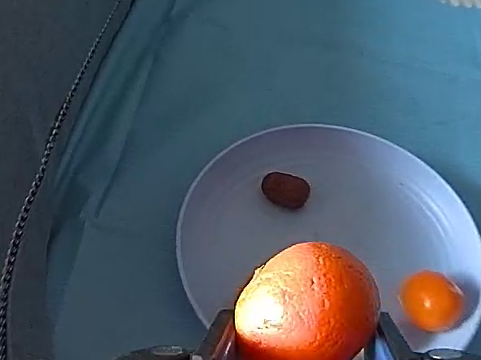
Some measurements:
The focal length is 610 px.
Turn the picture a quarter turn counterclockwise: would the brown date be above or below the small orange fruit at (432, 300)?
Below
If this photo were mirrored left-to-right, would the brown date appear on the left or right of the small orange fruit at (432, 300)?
Right
